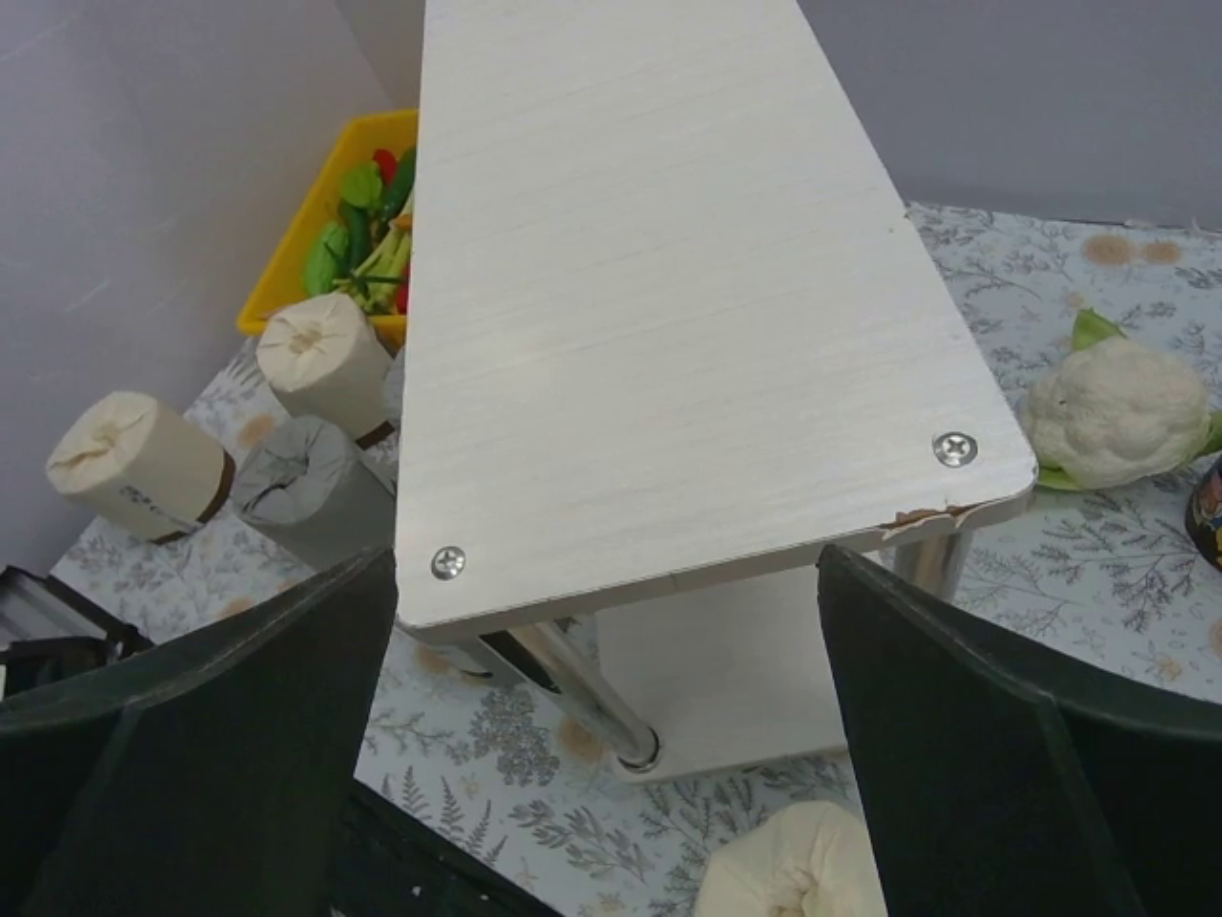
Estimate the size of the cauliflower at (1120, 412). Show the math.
Real size ≈ 10.2 cm
Edges: (1080, 487), (1154, 351)
Size in pixels = sqrt((1154 - 1080)^2 + (487 - 351)^2) = 155 px
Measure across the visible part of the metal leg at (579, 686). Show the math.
Real size ≈ 2.5 cm
Edges: (562, 706), (596, 667)
Size in pixels = sqrt((596 - 562)^2 + (706 - 667)^2) = 52 px
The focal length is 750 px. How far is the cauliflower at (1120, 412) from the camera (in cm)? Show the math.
Distance from the camera = focal length * real size / size in pixels = 750 * 10.2 / 155 = 49.4 cm
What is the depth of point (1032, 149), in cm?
66.5
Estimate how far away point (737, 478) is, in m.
0.232
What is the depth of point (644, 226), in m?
0.303
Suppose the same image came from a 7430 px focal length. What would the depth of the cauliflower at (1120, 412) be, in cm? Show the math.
Distance from the camera = focal length * real size / size in pixels = 7430 * 10.2 / 155 = 488.9 cm
